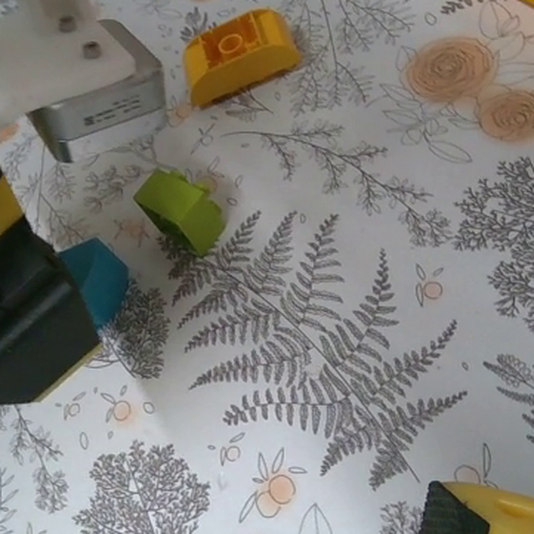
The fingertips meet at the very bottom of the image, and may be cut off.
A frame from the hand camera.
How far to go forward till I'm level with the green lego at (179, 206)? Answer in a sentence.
Ignoring sideways offset, the green lego at (179, 206) is ahead of the fingertips along the gripper's axis by 18.3 centimetres.
